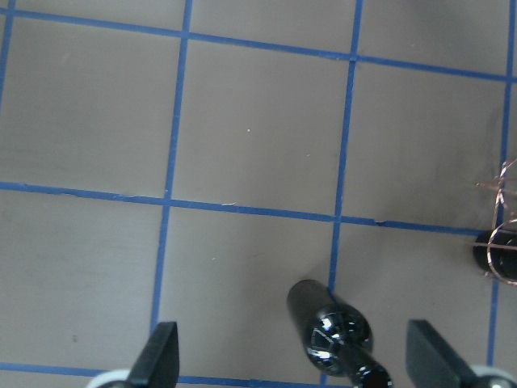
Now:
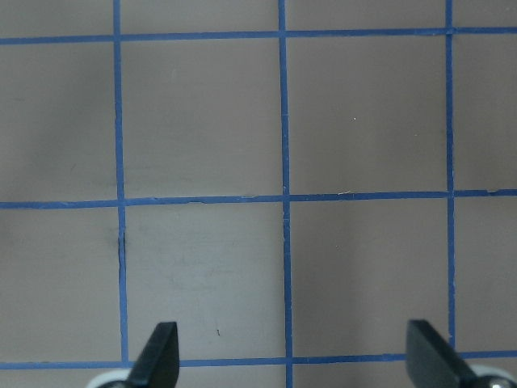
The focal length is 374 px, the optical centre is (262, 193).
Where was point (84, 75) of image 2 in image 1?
out of view
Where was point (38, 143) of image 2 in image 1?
out of view
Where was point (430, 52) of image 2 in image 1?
[331, 75]
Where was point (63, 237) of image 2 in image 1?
out of view
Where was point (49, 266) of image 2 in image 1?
out of view
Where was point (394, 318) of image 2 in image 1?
hidden
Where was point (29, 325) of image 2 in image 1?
out of view
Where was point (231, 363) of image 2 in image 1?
hidden
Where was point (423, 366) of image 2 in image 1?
on the gripper
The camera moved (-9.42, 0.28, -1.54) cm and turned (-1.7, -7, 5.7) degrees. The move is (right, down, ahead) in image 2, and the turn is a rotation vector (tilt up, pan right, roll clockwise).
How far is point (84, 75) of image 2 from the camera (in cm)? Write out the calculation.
In image 1: out of view, so can't triangulate
Depth by eye ≈ 54.0 cm
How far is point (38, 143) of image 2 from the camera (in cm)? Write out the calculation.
In image 1: out of view, so can't triangulate
Depth by eye ≈ 54.1 cm
